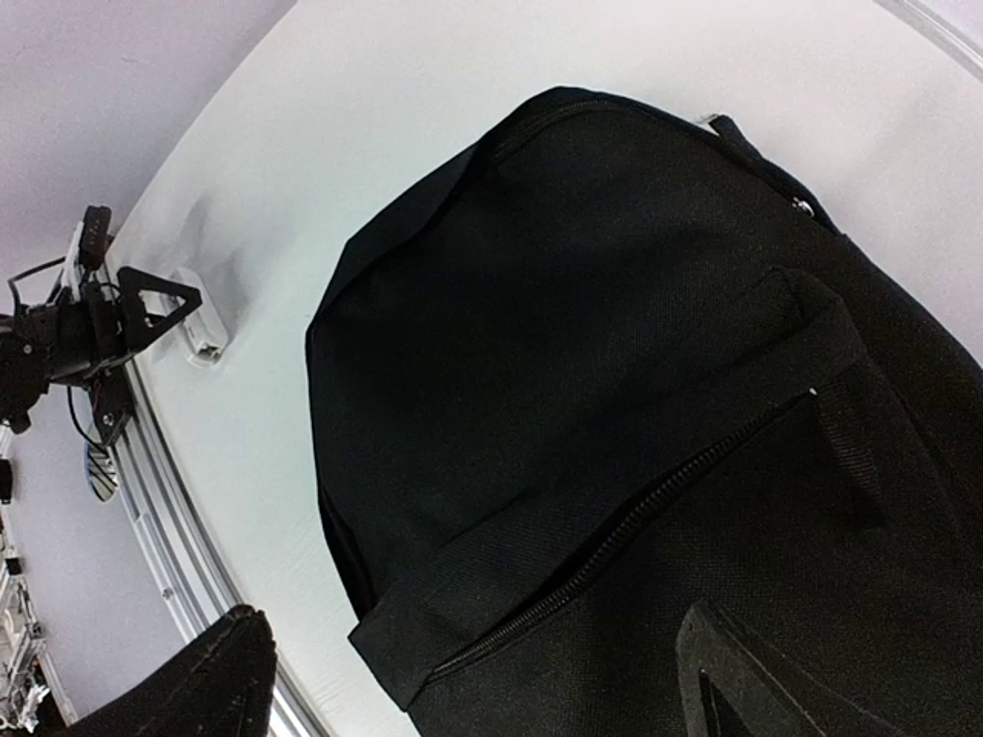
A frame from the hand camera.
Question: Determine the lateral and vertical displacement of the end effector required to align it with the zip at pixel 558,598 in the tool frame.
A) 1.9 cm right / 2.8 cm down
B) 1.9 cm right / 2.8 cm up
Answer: A

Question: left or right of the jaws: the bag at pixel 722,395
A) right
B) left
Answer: A

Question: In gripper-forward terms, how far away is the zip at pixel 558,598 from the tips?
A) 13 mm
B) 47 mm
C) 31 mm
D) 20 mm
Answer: C

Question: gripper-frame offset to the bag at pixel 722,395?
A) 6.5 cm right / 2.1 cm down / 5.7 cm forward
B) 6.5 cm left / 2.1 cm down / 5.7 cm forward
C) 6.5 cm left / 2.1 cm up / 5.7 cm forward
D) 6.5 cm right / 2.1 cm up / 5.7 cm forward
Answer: D

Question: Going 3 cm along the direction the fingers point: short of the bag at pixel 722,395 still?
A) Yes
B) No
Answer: A

